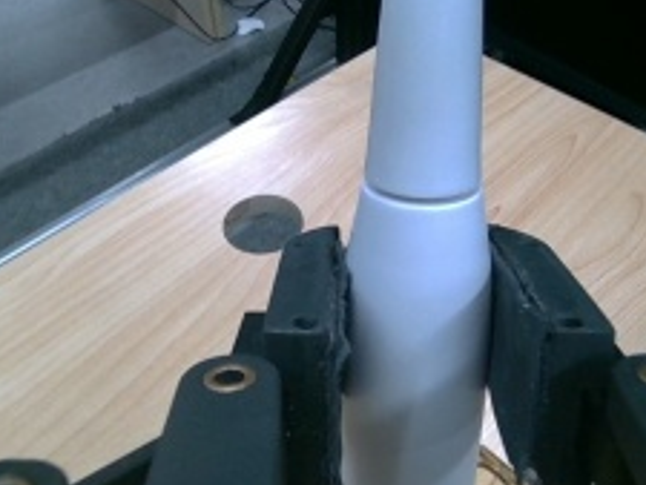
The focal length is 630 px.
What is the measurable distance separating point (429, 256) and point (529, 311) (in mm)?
16

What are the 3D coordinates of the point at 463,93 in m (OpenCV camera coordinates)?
(0.019, -0.020, 0.082)

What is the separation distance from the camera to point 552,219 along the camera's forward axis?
0.385 meters

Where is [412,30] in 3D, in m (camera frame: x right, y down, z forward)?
(0.012, -0.028, 0.081)

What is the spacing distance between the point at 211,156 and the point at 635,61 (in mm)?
598

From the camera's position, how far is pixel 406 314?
0.293 ft

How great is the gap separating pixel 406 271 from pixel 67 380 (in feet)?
0.920

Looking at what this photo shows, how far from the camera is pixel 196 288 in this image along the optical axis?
0.357 m

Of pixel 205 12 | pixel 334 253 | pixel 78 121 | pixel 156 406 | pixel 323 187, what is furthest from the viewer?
pixel 205 12

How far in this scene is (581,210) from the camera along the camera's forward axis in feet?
1.278

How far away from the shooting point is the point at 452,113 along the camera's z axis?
8.3cm

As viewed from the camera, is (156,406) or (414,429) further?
(156,406)

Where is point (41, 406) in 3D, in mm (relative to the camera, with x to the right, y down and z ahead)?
(-138, 81, 312)

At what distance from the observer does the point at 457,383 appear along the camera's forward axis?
0.094 metres

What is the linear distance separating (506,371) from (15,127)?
1501 millimetres

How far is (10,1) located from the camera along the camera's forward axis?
1.751m

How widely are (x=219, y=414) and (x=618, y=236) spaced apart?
14.37 inches

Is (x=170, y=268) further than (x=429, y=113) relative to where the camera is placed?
Yes

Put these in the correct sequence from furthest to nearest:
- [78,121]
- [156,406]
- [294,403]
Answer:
[78,121]
[156,406]
[294,403]

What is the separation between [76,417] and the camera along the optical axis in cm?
30.7

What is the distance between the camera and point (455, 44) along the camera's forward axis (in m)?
0.080

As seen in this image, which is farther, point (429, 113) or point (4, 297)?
point (4, 297)

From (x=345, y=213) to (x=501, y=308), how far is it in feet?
0.989
